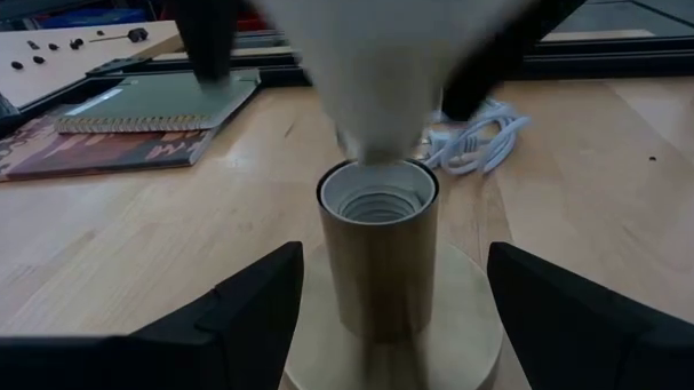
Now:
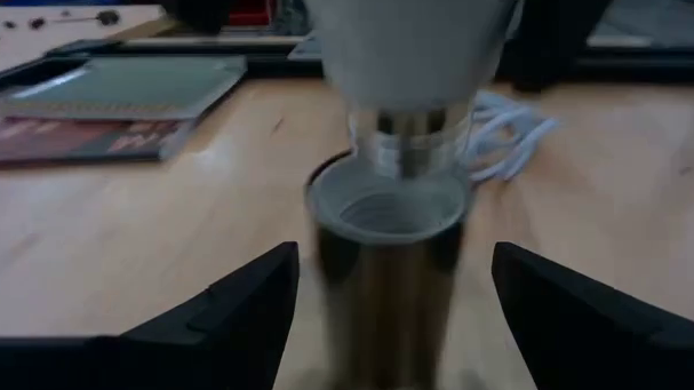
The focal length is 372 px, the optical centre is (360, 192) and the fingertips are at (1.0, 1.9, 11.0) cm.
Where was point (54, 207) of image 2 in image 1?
[105, 208]
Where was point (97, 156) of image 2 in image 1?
[138, 163]
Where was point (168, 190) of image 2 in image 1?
[198, 190]
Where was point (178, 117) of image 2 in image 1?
[203, 127]
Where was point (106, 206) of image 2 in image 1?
[147, 206]
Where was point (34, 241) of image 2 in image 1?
[91, 237]
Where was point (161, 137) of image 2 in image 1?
[189, 145]
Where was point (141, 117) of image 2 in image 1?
[171, 128]
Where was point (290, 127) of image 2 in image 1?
[300, 131]
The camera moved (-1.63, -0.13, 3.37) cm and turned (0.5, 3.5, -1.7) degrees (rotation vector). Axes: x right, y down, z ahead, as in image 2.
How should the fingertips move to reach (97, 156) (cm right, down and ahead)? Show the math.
In image 1: (138, 163)
Lens distortion: small
With the camera's turn undone = (138, 163) rotated by (-0.5, -3.5, 1.7) degrees = (107, 158)
Parallax in x = 107 − 97 = 10 px
Pixels from centre = 107 − 360 = -253 px
Depth = (focal length × move right − pixels from centre × move ahead) / parallax = (372 × (-1.63) − (-253) × 3.37) / 10 = (-606.36 − (-852.61)) / 10 = 246.25 / 10 = 24.6 cm
Right of the camera ≈ -17.6 cm
Down from the camera ≈ -2.4 cm
Offset = (right, down, depth) − fingertips = (-17.6, -2.4, 24.6) − (1.0, 1.9, 11.0) = (-18.6, -4.3, 13.6) cm
Would closing now pinch that exact spot? no
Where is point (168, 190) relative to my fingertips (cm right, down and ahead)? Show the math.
In image 1: (198, 190)
Lens distortion: small
With the camera's turn undone = (198, 190) rotated by (-0.5, -3.5, 1.7) degrees = (170, 188)
Parallax in x = 170 − 168 = 2 px, too small to triangulate
Depth ≈ 22.4 cm
Right of the camera = (x − centre x) × depth / focal length = (168 − 360) × 22.4 / 372 = -11.6 cm
Down from the camera = (y − centre y) × depth / focal length = (190 − 192) × 22.4 / 372 = -0.1 cm
Offset = (right, down, depth) − fingertips = (-11.6, -0.1, 22.4) − (1.0, 1.9, 11.0) = (-12.6, -2.0, 11.4) cm
Would closing now pinch that exact spot? no
